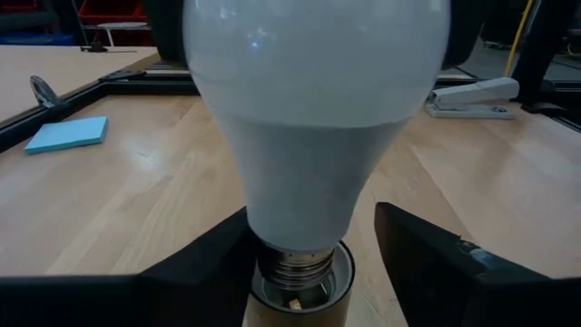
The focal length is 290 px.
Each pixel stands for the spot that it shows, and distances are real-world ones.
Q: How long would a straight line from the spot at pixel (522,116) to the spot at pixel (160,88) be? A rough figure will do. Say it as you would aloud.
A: five hundred eighty millimetres
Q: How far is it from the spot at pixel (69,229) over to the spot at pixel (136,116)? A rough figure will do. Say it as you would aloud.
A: two hundred thirty millimetres
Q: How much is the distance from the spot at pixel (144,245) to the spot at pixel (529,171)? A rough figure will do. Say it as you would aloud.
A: three hundred seventy-four millimetres
